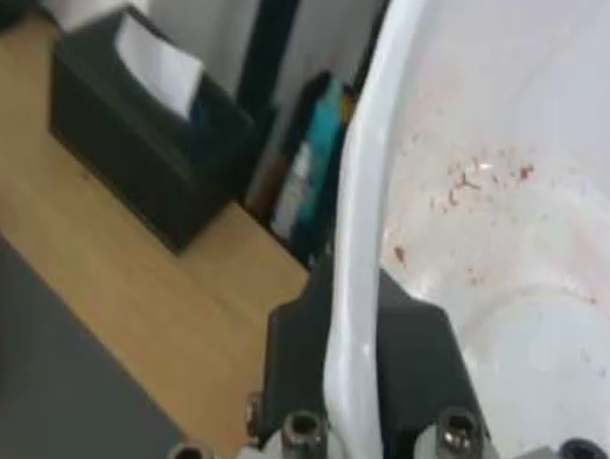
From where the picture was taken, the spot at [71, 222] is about 61 cm away.
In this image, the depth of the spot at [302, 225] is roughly 102 cm.
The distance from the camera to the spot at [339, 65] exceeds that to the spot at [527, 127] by 101 cm.
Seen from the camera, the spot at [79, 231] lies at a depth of 60 cm.
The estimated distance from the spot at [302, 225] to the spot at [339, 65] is 32 cm.
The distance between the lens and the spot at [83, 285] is 57 cm.
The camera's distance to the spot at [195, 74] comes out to 62 cm.
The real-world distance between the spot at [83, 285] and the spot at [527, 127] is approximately 49 cm.
